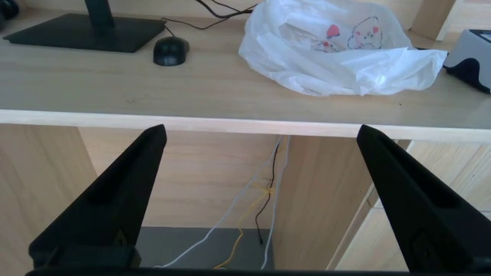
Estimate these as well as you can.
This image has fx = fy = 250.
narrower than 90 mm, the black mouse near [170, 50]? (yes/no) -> yes
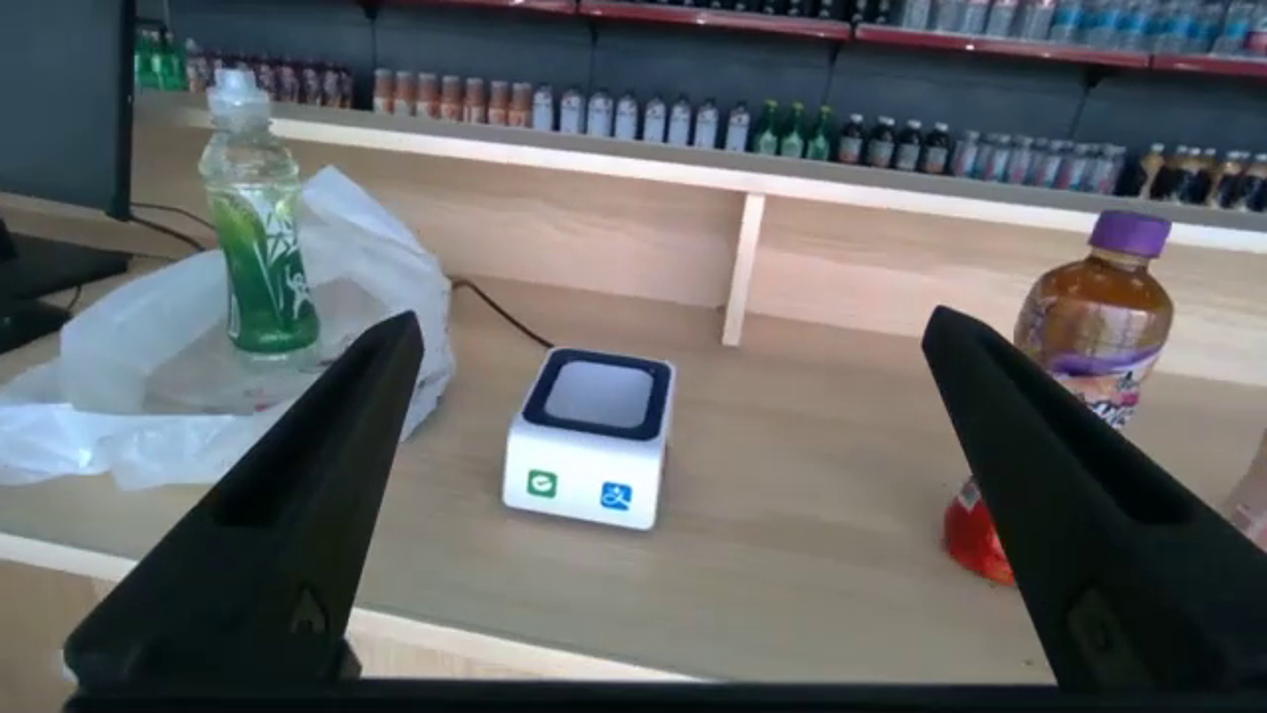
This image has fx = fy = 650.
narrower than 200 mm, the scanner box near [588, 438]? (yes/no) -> yes
